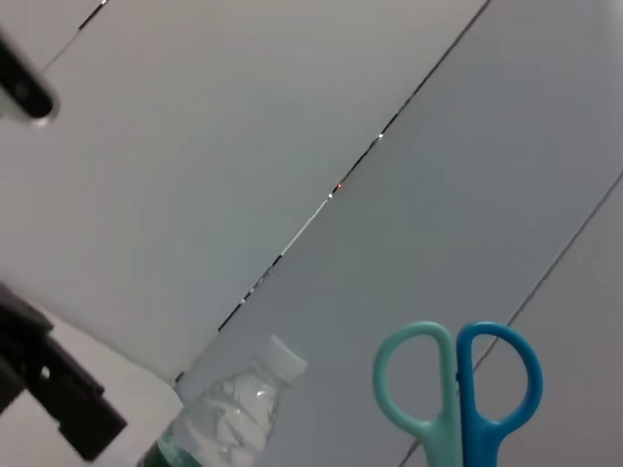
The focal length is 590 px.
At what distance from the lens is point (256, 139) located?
2.702ft

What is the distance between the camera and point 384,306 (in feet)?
2.28

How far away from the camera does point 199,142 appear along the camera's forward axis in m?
0.79

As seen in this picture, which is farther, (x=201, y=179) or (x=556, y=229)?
(x=201, y=179)

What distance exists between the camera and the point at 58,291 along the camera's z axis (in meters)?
0.76

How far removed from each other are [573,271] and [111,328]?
0.58 m

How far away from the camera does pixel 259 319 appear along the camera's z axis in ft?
2.75

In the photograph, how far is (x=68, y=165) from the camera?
2.382 feet

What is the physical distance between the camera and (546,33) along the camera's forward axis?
0.80 m

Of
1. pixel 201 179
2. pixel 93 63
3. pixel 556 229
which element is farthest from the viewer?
pixel 201 179

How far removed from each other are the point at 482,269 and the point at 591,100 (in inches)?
9.24

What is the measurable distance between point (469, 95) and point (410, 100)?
112 millimetres

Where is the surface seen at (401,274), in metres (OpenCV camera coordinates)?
(0.101, 0.048, 0.708)

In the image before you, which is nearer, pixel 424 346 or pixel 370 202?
pixel 424 346

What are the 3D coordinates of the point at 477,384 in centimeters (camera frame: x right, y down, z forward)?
(15.0, 14.1, 55.9)

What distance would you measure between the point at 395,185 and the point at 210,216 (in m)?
0.26

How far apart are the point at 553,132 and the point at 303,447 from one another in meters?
0.45

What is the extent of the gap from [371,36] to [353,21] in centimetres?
3.5

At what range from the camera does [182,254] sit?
2.698ft

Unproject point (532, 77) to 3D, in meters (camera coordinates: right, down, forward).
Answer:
(0.276, -0.203, 0.762)

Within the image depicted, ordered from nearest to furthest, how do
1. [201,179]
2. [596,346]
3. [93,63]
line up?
[596,346] < [93,63] < [201,179]

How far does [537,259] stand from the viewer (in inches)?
23.53
